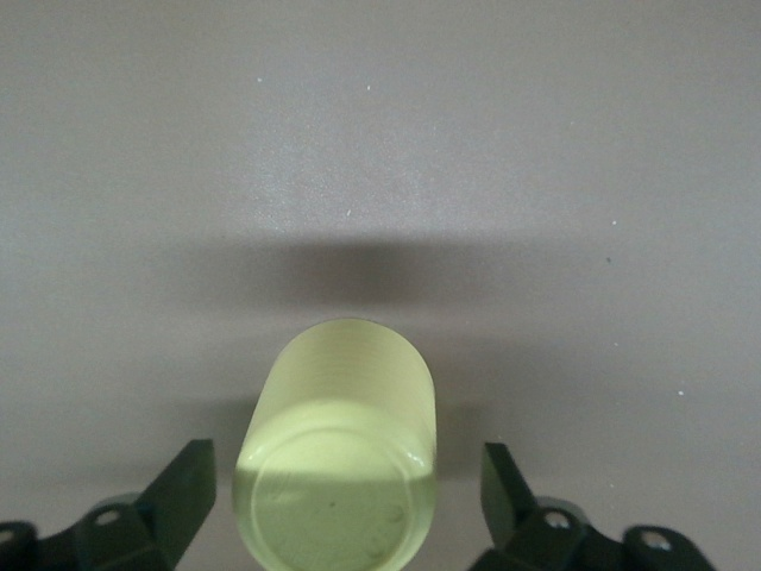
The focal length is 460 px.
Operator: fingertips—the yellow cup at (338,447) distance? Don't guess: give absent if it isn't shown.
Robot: 45 mm
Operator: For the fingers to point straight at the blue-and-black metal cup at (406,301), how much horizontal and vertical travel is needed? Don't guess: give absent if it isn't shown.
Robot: absent
